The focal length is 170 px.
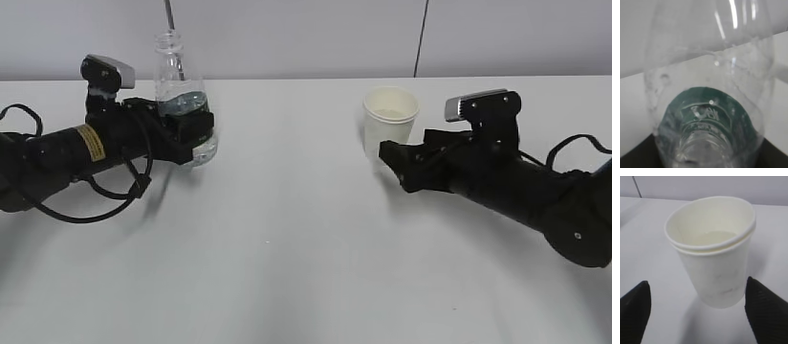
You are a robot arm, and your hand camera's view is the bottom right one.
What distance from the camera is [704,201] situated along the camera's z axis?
0.530 feet

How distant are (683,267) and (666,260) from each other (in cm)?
3.4

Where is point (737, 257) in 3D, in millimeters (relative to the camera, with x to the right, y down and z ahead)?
(26, -2, 133)

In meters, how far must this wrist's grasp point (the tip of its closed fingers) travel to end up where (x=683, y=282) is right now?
0.091

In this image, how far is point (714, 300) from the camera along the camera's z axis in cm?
16.7

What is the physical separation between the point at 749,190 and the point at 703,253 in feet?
0.846

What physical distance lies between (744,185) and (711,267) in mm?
252

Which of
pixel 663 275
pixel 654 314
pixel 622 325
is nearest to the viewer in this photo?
pixel 622 325

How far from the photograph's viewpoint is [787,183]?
0.936ft

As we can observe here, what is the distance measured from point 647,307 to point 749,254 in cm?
15.4

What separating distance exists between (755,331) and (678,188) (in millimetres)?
363

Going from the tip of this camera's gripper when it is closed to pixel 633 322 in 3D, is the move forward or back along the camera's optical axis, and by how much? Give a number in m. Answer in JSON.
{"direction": "back", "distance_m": 0.031}

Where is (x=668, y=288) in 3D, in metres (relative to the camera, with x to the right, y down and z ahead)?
(-0.043, 0.034, 0.208)

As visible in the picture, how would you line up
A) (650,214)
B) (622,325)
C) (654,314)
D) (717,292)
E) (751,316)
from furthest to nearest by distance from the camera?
(650,214) → (654,314) → (717,292) → (751,316) → (622,325)

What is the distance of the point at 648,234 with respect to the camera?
1.008 ft

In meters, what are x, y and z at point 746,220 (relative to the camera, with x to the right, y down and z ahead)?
(0.037, -0.035, 0.151)

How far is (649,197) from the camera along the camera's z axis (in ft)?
1.487

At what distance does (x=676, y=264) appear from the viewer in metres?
0.237

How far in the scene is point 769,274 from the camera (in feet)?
0.649

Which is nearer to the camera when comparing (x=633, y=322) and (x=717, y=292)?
(x=633, y=322)

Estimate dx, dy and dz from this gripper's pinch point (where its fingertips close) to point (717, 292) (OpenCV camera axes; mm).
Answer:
(16, 8, 32)

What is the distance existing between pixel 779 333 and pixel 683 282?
145 millimetres

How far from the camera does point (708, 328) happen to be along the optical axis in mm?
165

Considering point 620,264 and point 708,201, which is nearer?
point 708,201

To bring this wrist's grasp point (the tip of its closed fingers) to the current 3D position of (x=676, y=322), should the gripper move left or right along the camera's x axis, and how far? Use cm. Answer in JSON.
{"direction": "left", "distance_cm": 2.3}

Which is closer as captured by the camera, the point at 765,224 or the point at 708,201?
the point at 708,201

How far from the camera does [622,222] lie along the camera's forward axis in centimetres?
36.3
